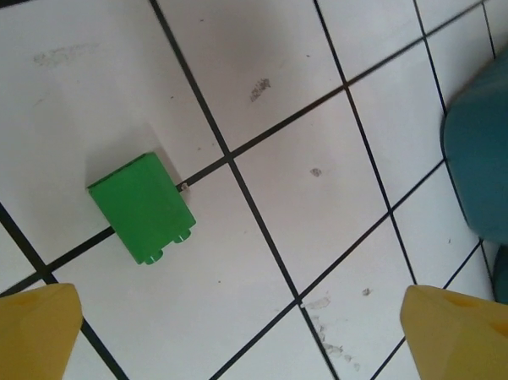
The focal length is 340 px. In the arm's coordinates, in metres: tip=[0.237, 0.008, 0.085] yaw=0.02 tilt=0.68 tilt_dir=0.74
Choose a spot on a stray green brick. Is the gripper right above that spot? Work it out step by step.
Stray green brick: at (142, 207)
Where the gripper would land: (165, 252)
Error right in the image ~ -0.010 m
Error up in the image ~ 0.020 m
Image right, in the arm's axes = (cos(yaw), sin(yaw)) = (cos(0.02), sin(0.02)) = (1.000, 0.020)
Image up, in the arm's axes = (-sin(yaw), cos(yaw)) = (-0.020, 1.000)
Move = error right * image right + error up * image up = -0.010 * (1.000, 0.020) + 0.020 * (-0.020, 1.000) = (-0.010, 0.020) m
Goal = tip + move = (0.237, 0.008) + (-0.010, 0.020) = (0.227, 0.028) m
Distance to move = sqrt((-0.010)**2 + 0.020**2) = 0.022 m
Lined up (within 0.02 m)? 0.022 >= 0.02, so no
